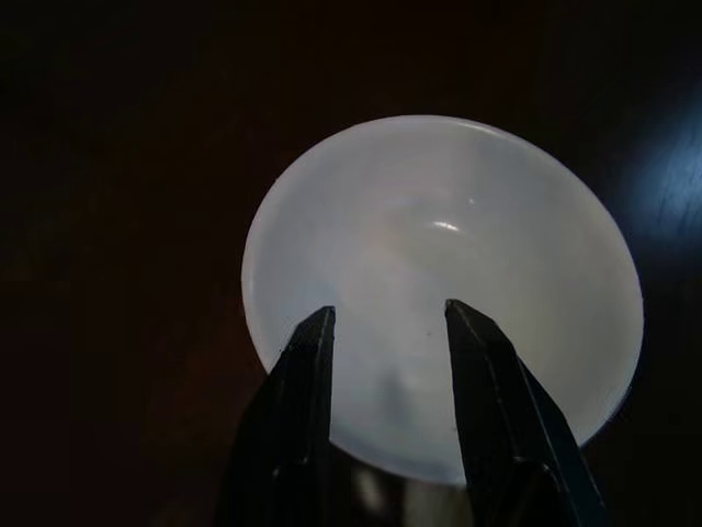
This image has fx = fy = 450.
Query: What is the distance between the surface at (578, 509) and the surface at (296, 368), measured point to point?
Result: Close to 1.9 inches.
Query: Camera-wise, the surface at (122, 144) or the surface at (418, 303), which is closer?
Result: Going with the surface at (418, 303).
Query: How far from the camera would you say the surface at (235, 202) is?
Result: Roughly 8.2 inches.
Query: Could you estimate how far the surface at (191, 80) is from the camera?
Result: Its depth is about 9.5 inches.
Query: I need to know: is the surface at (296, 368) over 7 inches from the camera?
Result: no
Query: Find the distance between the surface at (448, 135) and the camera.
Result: Somewhere near 7.1 inches.
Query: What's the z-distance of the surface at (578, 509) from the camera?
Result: 2.3 inches.
